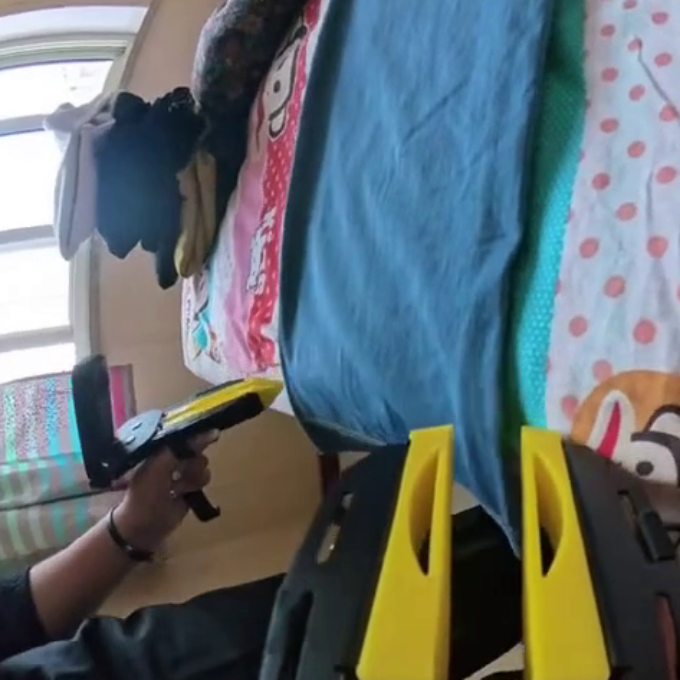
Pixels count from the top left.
Depth estimate for point 673,132, please. No need to be exact. Reply in plain English.

Somewhere near 113 millimetres.

Point 331,109 is how far from the camera? No need to be exact. Reply in plain English.

Its depth is about 350 millimetres.

Could you check if point 562,348 is closer to the camera than 300 millimetres? Return a boolean.

True

Out of point 411,467 and point 562,98, which is closer in? Reply in plain English.

It looks like point 411,467 is nearer.

Roughly how far is point 331,109 from point 594,354 in the actual scene? No need to be exact. Reply in plain English.

Best guess: 325 millimetres.

Depth of point 594,354 from the viewer? No need to be exact. Reply in plain English.

Point 594,354 sits about 125 millimetres away.

